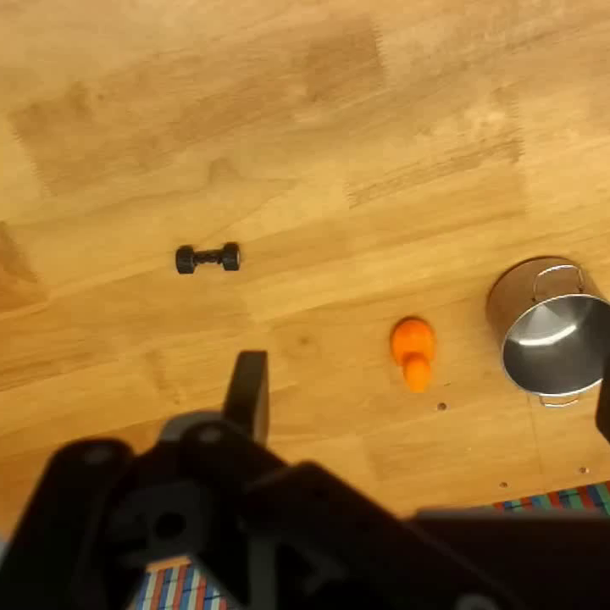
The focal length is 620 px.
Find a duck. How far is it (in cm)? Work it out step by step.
Pixel: (412, 346)
Edges: (412, 316), (412, 390)
Apparent size = 390 − 316 = 74 px
Real size ≈ 6.4 cm
Depth = focal length × real size ÷ apparent size = 620 × 6.4 ÷ 74 = 53.6 cm
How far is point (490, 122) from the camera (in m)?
0.447
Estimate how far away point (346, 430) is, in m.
0.613
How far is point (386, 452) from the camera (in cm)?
62.8
